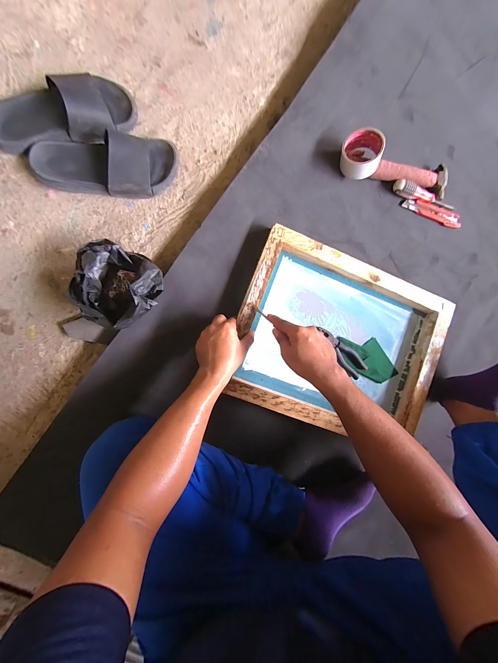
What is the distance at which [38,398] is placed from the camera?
0.508 m

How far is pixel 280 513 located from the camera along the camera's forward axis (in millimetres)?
481

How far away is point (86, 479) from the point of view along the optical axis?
0.386m

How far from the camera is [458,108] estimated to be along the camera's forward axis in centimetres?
56.1

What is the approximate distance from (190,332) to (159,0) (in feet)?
2.343

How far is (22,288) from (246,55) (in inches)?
28.13

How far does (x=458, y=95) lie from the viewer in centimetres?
55.9

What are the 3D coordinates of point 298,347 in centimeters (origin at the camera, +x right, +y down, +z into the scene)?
(8.5, 2.7, 40.6)

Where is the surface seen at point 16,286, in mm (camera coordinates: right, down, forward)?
(-482, -94, 495)

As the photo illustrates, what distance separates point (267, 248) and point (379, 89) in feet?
1.482

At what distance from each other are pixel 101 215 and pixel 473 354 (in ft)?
3.153

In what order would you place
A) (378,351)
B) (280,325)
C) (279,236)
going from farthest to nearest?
(378,351), (279,236), (280,325)

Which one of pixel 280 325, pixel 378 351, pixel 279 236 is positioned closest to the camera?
pixel 280 325

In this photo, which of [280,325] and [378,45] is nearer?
[280,325]

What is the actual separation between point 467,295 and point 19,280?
1.039 meters

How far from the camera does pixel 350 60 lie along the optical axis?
1.708ft

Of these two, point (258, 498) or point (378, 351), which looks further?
point (378, 351)

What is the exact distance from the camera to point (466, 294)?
0.608 m

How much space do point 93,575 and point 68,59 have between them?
860 millimetres

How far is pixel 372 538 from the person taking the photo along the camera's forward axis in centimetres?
55.9

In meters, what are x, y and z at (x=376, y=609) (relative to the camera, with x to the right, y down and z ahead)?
(0.178, 0.391, 0.335)

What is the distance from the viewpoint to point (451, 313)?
0.545m
